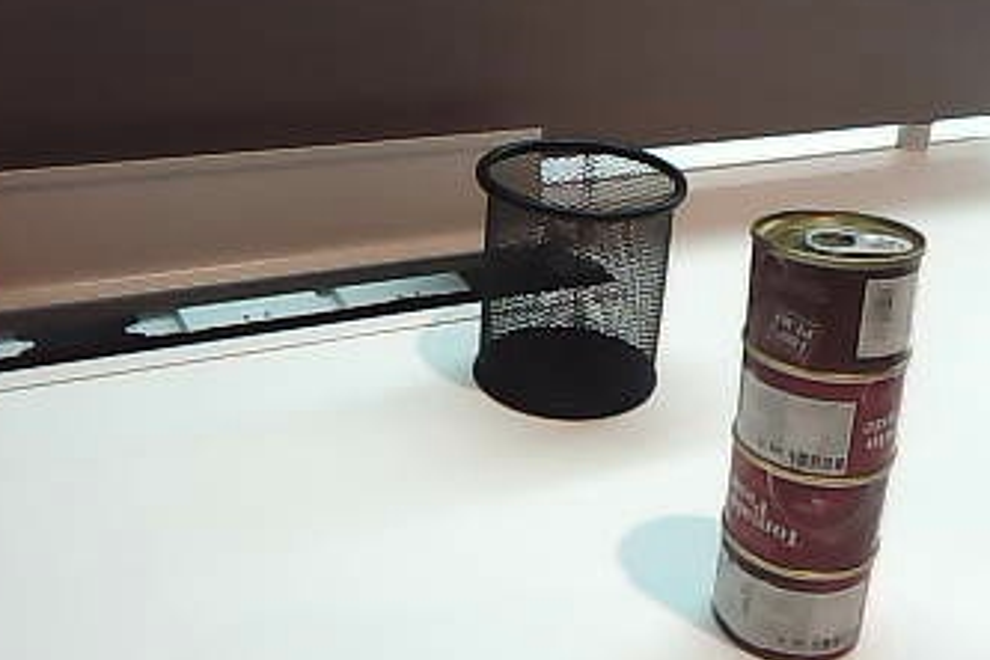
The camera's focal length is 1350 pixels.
Query: Is the can seen at (836, 275) narrower than a width of 0.9 inches?
1) Yes
2) No
Result: 2)
Query: Camera stays still; the can seen at (836, 275) moves. Right or left to be horizontally centred?
1) right
2) left
Result: 2)
